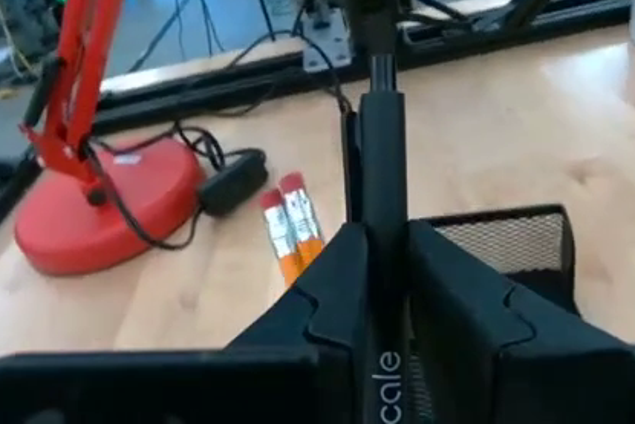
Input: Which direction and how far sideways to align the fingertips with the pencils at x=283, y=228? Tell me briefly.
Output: The left/right gap between the gripper fingers and the pencils at x=283, y=228 measures 2.5 centimeters left.
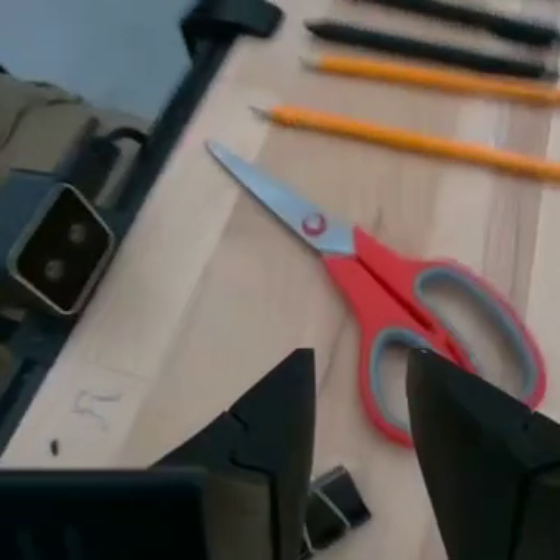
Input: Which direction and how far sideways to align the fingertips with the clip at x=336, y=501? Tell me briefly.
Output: The left/right gap between the gripper fingers and the clip at x=336, y=501 measures 0.2 centimeters left.
